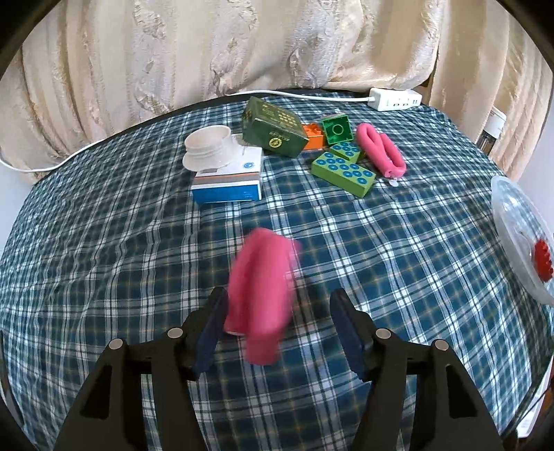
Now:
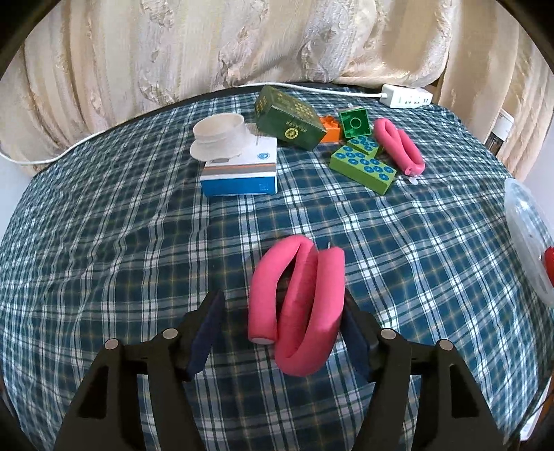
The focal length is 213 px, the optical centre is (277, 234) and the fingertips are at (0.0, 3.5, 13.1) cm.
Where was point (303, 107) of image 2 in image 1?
[287, 117]
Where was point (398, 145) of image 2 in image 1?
[379, 149]
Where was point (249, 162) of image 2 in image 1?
[235, 171]
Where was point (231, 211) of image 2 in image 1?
[219, 216]
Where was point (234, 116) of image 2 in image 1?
[222, 128]
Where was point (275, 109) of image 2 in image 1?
[259, 121]
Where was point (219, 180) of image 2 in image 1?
[208, 189]
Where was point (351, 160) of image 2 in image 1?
[331, 165]
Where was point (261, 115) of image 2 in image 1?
[247, 127]
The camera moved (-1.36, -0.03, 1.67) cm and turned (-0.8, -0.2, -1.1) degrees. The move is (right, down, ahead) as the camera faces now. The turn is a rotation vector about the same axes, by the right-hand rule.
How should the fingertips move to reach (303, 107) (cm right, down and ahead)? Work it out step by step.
In image 1: (287, 117)
Lens distortion: too large to triangulate
Depth by eye ≈ 20.3 cm
Right of the camera ≈ 2.9 cm
Down from the camera ≈ -13.9 cm
From the fingertips = (right, down, depth) - fingertips = (2.9, -13.9, 20.3) - (0.0, 3.5, 13.1) = (2.9, -17.4, 7.2) cm
Would closing now pinch that exact spot? no
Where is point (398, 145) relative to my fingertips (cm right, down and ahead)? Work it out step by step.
In image 1: (379, 149)
Lens distortion: too large to triangulate
Depth by eye ≈ 18.9 cm
Right of the camera ≈ 13.1 cm
Down from the camera ≈ -9.7 cm
From the fingertips = (right, down, depth) - fingertips = (13.1, -9.7, 18.9) - (0.0, 3.5, 13.1) = (13.1, -13.2, 5.8) cm
Would closing now pinch that exact spot? no
